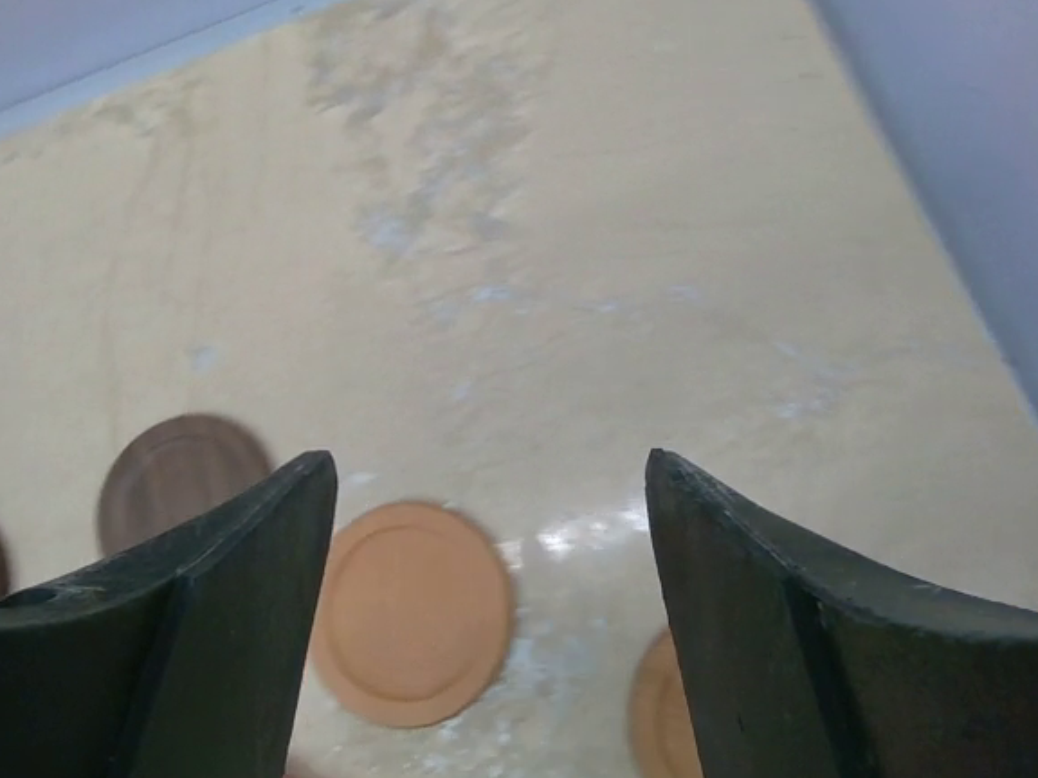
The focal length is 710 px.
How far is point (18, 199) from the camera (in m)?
0.397
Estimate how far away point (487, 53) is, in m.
0.367
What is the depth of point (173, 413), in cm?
34.4
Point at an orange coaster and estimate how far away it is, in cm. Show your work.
Position in the image: (415, 613)
Edge pixels: (392, 726), (438, 508)
Span in pixels = sqrt((438 - 392)^2 + (726 - 508)^2) = 223 px
Real span ≈ 8.9 cm
Distance from the camera = focal length * real span / span in pixels = 710 * 8.9 / 223 = 28.3 cm
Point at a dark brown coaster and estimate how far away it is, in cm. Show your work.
Position in the image: (190, 461)
Edge pixels: (98, 509), (250, 434)
Span in pixels = sqrt((250 - 98)^2 + (509 - 434)^2) = 169 px
Real span ≈ 8.3 cm
Distance from the camera = focal length * real span / span in pixels = 710 * 8.3 / 169 = 34.9 cm
